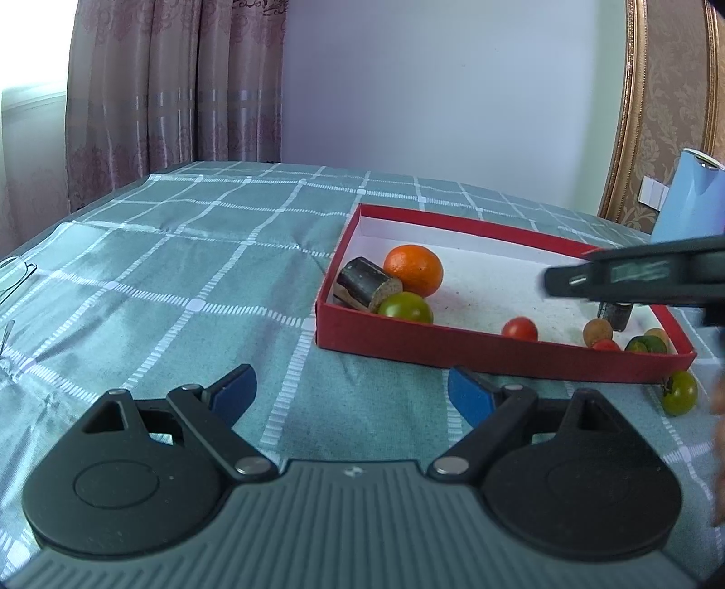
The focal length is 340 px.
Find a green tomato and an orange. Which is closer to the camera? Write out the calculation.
Green tomato: at (403, 305), depth ~ 19.4 cm
Orange: at (419, 268), depth ~ 23.0 cm
Compare the depths: 19.4 < 23.0
Answer: green tomato
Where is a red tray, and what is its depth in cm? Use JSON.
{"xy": [494, 264], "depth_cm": 31.5}
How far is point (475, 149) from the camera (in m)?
1.007
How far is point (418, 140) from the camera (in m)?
1.063
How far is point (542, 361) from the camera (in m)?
0.177
